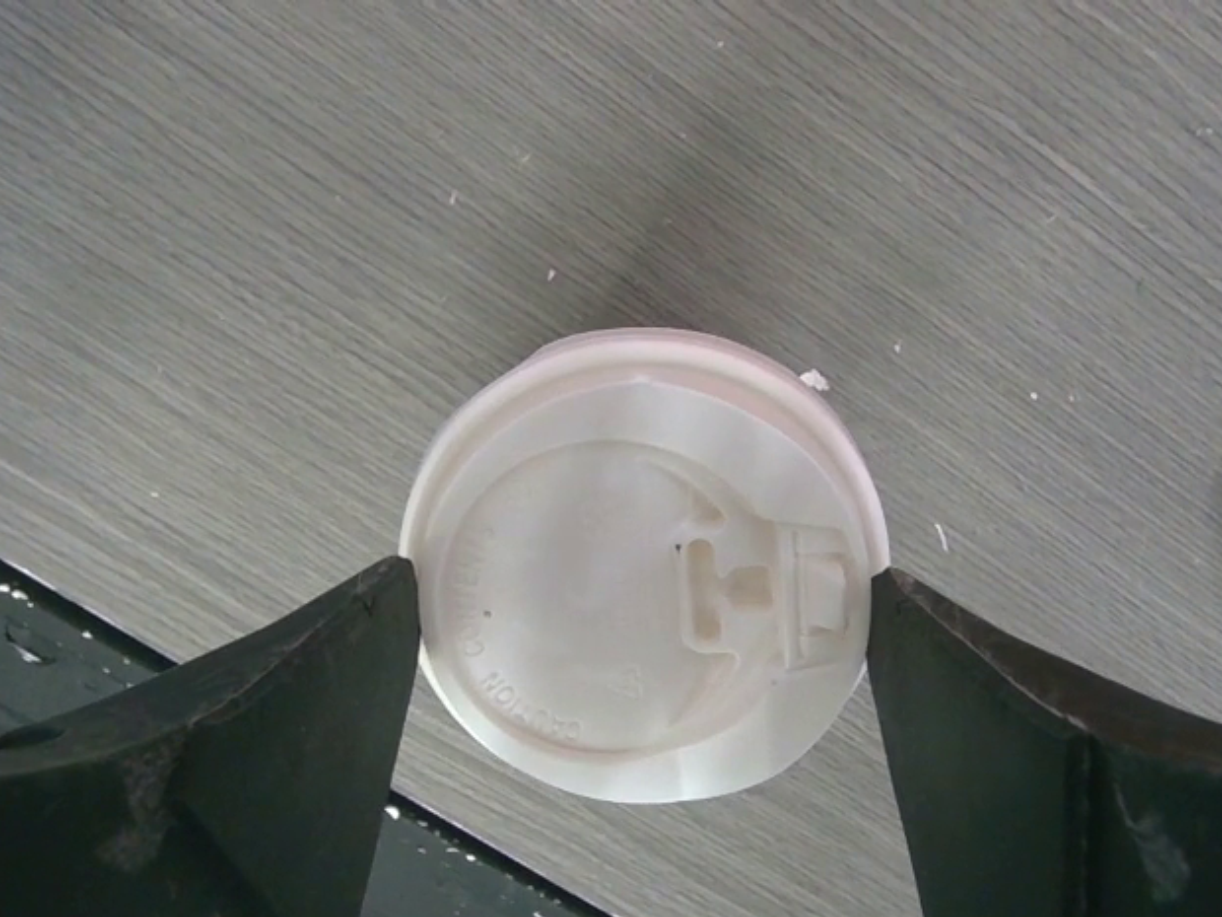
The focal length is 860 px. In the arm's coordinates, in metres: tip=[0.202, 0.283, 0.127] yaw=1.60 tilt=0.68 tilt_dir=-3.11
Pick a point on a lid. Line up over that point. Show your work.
Lid: pixel (647, 537)
Spot straight below the gripper: (640, 587)
Gap right in the image ≈ 0.001 m
Gap up in the image ≈ 0.010 m
Image right, in the arm's axes = (cos(yaw), sin(yaw)) = (cos(1.60), sin(1.60)) = (-0.029, 1.000)
Image up, in the arm's axes = (-sin(yaw), cos(yaw)) = (-1.000, -0.029)
Move = gap right × image right + gap up × image up = 0.001 × (-0.029, 1.000) + 0.010 × (-1.000, -0.029) = (-0.010, 0.001) m
New position = tip + move = (0.202, 0.283) + (-0.010, 0.001) = (0.192, 0.284) m
Length of the move = √((-0.010)² + 0.001²) = 0.010 m
Lined up already (within 0.02 m)? 0.010 < 0.02, so yes
